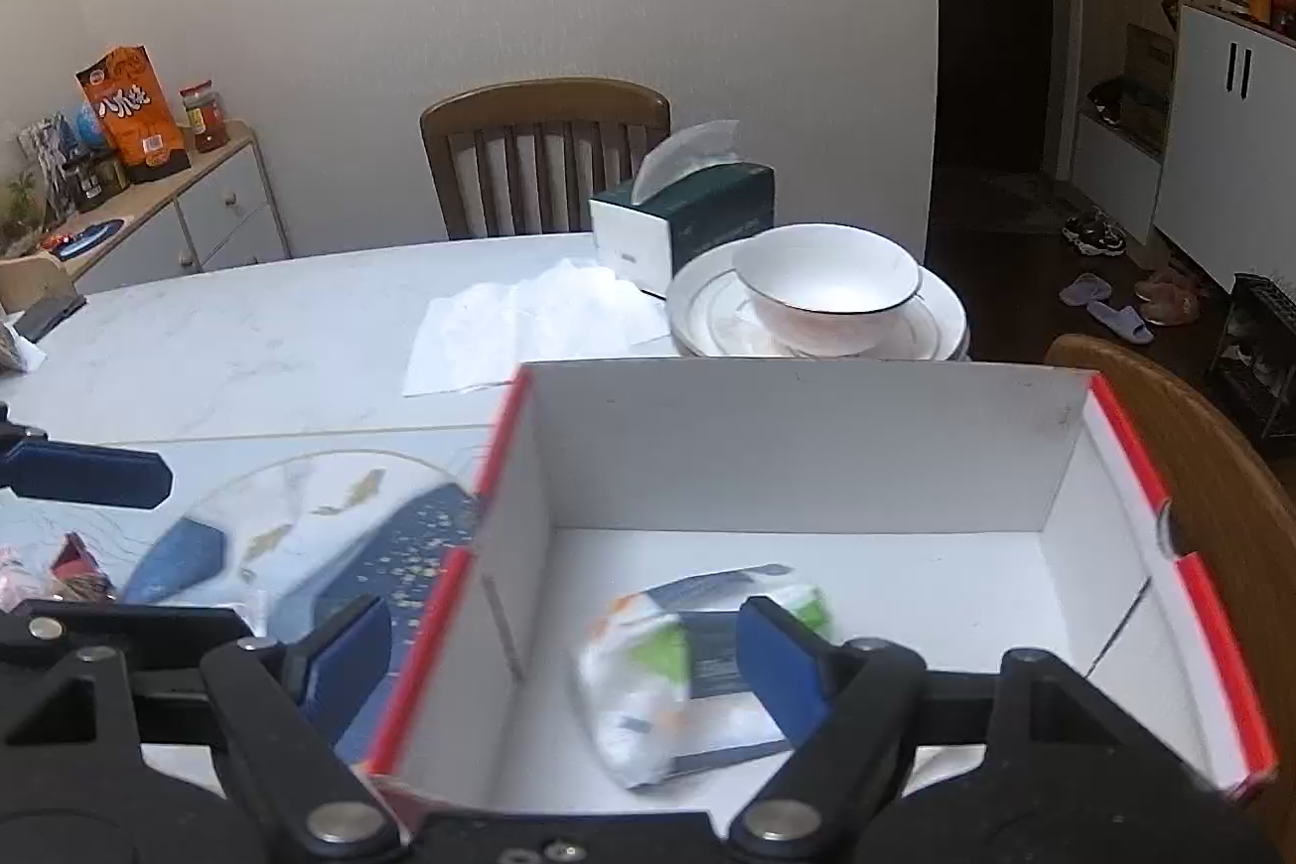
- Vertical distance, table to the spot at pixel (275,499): 0 centimetres
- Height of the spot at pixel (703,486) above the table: 3 centimetres
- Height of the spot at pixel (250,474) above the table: 0 centimetres
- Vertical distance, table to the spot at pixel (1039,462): 5 centimetres
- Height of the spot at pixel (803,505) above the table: 2 centimetres
